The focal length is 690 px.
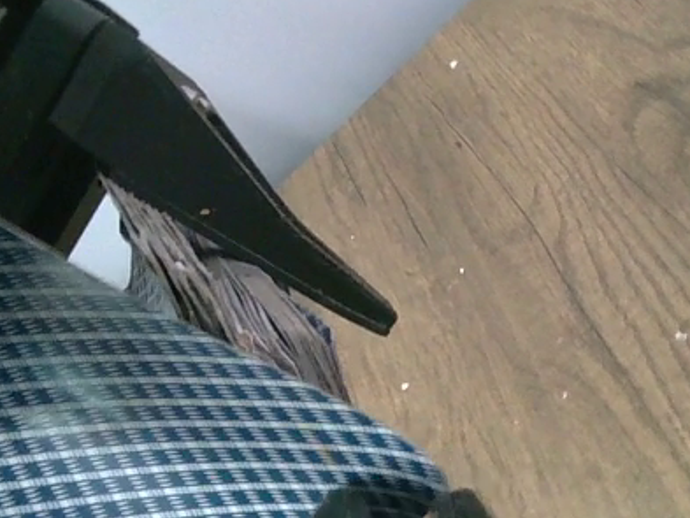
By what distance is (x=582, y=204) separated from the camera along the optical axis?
37.9 centimetres

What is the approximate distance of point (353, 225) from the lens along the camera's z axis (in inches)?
20.59

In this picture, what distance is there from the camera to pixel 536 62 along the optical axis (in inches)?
18.18

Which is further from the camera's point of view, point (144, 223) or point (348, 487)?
point (144, 223)

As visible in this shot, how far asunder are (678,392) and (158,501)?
0.261 meters

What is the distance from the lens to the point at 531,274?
382 millimetres

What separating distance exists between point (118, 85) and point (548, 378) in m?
0.283

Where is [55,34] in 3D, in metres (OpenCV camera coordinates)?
(-0.046, -0.035, 0.112)

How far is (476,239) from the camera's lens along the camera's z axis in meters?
0.425

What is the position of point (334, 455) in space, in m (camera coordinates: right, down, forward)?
(-0.001, 0.029, 0.101)

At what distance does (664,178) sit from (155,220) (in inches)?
11.93

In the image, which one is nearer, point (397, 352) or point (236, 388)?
point (236, 388)

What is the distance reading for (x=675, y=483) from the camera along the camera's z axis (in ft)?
0.907

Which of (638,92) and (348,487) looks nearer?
(348,487)

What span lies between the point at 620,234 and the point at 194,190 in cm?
28.6

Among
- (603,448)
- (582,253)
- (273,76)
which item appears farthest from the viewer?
(273,76)

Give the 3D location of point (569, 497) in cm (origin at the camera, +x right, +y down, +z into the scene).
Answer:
(10.4, 11.1, 30.7)

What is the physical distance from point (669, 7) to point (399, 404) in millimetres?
287

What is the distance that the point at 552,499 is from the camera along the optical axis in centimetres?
31.2

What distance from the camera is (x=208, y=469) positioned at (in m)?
0.102

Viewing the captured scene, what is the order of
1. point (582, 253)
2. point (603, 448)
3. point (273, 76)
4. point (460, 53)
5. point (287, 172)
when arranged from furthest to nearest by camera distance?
point (287, 172) > point (273, 76) > point (460, 53) > point (582, 253) > point (603, 448)

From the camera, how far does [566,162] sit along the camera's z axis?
402 mm
